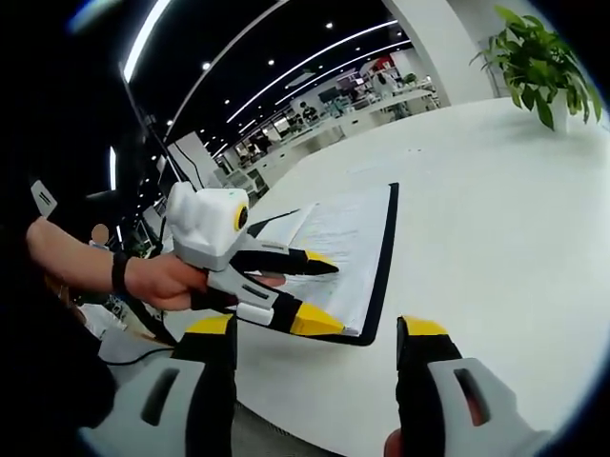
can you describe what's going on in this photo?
someone is holding a white and black gripper with yellow tips over papers in a dark-edged folder on a white table. another gripper's yellow-tipped jaws show at the bottom, and there's a leafy green plant at the upper right. behind it all is an open office with a black ceiling and long strip lights.
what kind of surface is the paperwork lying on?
it's lying on a big, smooth white table.
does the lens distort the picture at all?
yes, it looks like a wide fisheye view, with curved lines and dark corners.
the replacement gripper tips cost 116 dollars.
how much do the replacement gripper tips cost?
116 dollars
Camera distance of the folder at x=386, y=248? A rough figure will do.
Maybe 26 cm.
